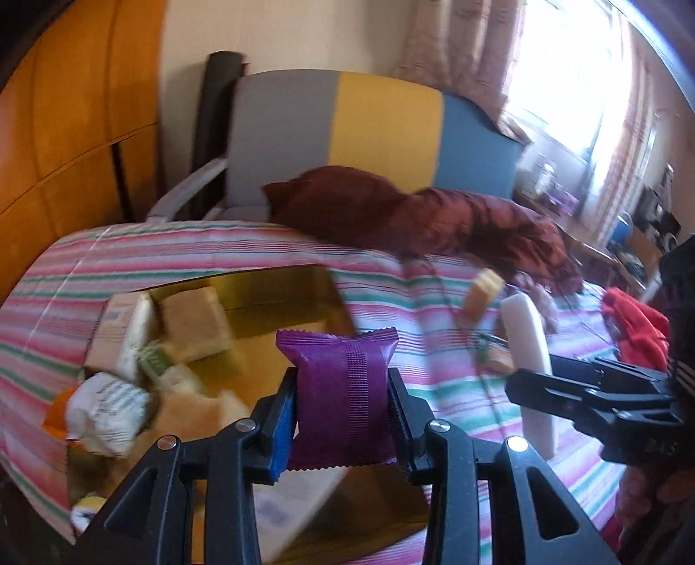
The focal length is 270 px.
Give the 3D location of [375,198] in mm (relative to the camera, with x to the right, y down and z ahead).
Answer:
(50, -157, 375)

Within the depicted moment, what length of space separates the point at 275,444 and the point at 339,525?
0.155 metres

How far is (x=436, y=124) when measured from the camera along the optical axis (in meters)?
0.741

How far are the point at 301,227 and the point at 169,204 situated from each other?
1.331 ft

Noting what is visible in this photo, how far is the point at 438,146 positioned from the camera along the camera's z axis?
0.782 m

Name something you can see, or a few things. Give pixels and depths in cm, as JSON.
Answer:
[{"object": "purple foil snack packet", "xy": [339, 383], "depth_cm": 9.9}, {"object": "striped pink-and-green bedsheet", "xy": [208, 247], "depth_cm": 38.3}]

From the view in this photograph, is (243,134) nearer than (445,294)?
No

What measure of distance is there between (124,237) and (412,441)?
58.2 centimetres

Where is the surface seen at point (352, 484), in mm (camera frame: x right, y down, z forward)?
(9, 147, 182)

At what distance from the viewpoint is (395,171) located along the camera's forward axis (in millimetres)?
837

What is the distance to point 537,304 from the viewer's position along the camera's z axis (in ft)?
1.148

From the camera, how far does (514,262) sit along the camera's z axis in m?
0.414

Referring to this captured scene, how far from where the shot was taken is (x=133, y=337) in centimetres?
20.4

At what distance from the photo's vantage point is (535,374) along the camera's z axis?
102 mm

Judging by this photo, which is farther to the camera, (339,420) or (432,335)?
(432,335)

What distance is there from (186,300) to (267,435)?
0.740 ft

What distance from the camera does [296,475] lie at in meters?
0.137
